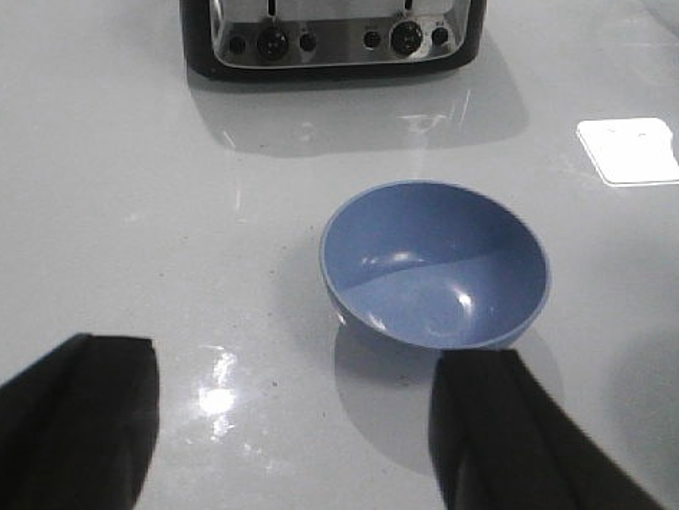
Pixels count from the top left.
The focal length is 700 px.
more distant of the spot at (352, 242) / the spot at (286, 36) - The spot at (286, 36).
z offset the spot at (493, 135) from the spot at (150, 365) - 485 mm.
the spot at (484, 414) distance from viewpoint - 95 mm.
measured depth of the spot at (583, 131) - 600 mm.
camera range to the spot at (566, 161) - 573 mm.
Euclidean distance the spot at (484, 414) to the spot at (566, 161) - 514 mm.
